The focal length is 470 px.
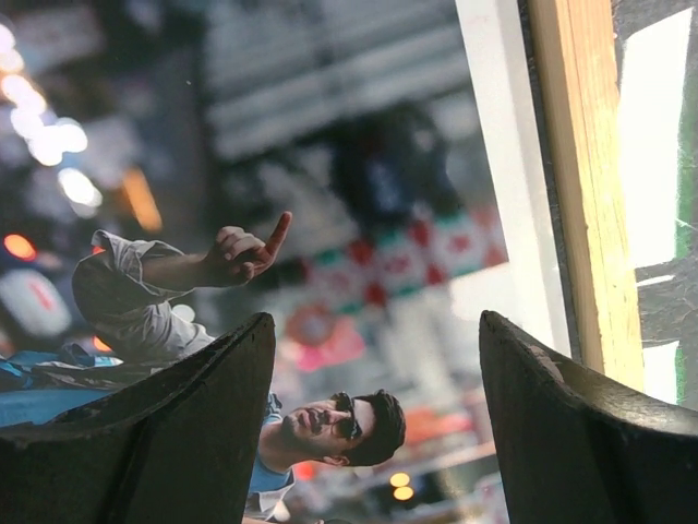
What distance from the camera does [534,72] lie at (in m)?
0.137

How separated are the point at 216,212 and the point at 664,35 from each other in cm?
15.0

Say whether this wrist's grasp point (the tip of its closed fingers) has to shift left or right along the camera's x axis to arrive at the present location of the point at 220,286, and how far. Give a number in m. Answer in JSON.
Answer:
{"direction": "left", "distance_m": 0.052}

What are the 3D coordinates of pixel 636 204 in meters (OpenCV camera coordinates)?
(0.102, -0.020, 0.159)

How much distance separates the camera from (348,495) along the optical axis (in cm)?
20.7

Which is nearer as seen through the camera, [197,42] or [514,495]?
[514,495]

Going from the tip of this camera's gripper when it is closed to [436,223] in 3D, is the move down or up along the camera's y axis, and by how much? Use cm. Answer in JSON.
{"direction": "up", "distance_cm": 3.2}

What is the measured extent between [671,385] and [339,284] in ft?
0.497

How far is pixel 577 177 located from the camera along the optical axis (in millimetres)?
138

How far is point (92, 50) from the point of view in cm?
13.5

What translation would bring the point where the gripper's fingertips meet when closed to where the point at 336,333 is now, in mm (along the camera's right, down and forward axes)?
(-13, 7, 25)

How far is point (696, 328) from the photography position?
0.181m

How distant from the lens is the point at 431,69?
13.6 centimetres

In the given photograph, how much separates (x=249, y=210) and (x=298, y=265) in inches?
0.97

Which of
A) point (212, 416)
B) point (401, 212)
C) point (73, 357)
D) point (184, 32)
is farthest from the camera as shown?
point (73, 357)

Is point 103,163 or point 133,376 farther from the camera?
point 133,376

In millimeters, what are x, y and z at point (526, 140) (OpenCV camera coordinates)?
(56, -38, 145)

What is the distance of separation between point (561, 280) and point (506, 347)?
67 mm

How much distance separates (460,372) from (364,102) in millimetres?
107

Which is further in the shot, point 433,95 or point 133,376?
point 133,376

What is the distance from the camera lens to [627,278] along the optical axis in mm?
150

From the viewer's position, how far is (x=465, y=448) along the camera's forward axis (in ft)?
0.649

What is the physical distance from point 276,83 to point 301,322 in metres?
0.081

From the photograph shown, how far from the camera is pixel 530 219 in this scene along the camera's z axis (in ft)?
0.513

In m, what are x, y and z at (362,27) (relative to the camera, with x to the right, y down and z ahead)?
(0.004, -0.066, 0.132)

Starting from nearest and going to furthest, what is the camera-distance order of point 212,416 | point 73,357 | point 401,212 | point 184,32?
point 212,416 < point 184,32 < point 401,212 < point 73,357

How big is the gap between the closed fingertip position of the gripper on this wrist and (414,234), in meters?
0.033
